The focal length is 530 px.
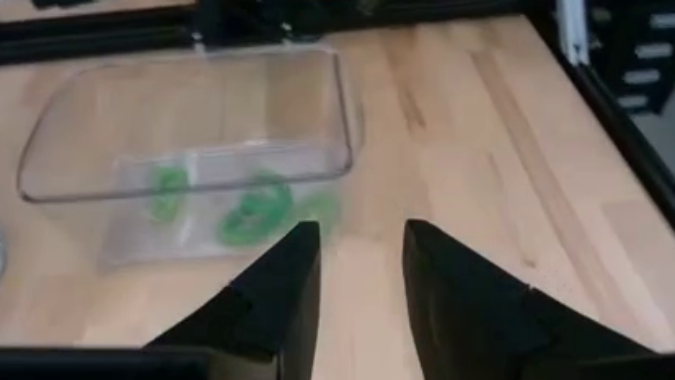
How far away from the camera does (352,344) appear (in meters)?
0.383

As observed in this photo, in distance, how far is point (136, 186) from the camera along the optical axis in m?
0.488

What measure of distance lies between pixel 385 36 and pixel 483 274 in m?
0.595

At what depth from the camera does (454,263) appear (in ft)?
0.282

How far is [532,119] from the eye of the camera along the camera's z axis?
53.5cm

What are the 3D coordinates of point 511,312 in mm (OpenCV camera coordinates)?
(22, 16, 70)

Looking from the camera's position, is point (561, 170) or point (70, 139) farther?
point (70, 139)

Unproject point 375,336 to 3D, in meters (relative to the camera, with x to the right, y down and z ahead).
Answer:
(0.027, 0.105, 0.386)

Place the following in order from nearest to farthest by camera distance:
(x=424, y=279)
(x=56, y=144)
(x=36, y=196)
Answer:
(x=424, y=279) < (x=36, y=196) < (x=56, y=144)

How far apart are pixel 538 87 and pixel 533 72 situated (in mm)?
27

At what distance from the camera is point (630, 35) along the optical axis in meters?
0.693

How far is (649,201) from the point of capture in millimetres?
461

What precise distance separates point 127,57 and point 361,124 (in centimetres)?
31.2

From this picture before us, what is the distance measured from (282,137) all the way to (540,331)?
473 millimetres

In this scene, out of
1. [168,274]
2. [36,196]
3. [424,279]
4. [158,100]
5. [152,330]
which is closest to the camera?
[424,279]

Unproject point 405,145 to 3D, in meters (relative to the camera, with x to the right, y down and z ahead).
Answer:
(0.065, -0.043, 0.515)

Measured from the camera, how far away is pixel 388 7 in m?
0.645

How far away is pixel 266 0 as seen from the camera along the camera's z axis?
0.609m

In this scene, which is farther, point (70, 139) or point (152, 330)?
point (70, 139)

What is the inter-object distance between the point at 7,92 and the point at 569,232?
615 mm

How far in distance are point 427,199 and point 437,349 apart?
0.387 m

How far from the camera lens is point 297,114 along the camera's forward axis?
1.800ft

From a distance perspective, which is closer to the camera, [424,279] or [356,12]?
[424,279]
